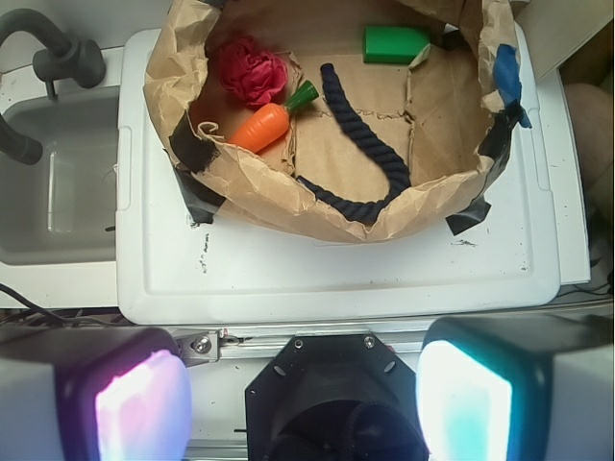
The photo places the dark tap near (21, 145) at a depth of 9.3 inches.
The z-distance from the camera to pixel (388, 151) is 10.7 inches.
The range from the camera to pixel (418, 282) is 10.8 inches.
The direct distance between the white plastic board near (336, 279) and the dark tap near (21, 145) works out to 11.2 inches.
